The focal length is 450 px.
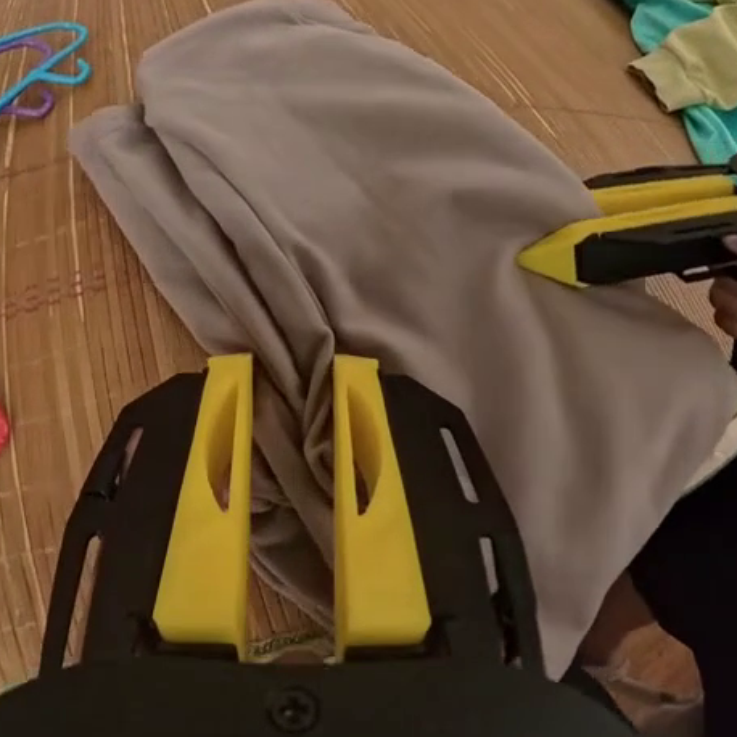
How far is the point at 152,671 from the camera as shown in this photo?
4.7 centimetres

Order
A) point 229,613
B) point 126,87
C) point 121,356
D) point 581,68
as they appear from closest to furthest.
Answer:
point 229,613, point 121,356, point 126,87, point 581,68

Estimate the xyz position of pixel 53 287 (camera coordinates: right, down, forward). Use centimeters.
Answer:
(-14.9, -3.9, 18.1)

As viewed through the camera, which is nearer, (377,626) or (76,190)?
(377,626)

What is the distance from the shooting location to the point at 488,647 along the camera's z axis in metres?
0.061

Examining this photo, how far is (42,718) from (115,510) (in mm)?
40

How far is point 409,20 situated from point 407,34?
3.4 cm

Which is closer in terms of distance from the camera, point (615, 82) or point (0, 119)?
point (0, 119)

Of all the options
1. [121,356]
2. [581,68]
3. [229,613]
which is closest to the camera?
[229,613]

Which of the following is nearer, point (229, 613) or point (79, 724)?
point (79, 724)

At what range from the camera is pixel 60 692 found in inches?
1.61

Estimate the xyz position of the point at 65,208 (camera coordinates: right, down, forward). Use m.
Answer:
(-0.158, -0.086, 0.196)

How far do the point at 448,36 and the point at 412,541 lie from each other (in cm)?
43.5

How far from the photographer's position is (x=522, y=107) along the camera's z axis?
32.6cm

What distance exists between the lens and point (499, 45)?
0.368 m

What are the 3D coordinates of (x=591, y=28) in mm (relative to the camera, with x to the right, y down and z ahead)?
(327, -463, 488)

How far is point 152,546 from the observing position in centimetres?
6.8

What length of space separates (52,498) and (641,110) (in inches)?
24.02

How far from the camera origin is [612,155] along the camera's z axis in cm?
33.9

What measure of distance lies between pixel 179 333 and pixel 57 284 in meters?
0.070

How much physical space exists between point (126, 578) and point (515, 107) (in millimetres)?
389

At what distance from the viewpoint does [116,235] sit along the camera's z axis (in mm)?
197

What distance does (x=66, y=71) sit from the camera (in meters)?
0.228
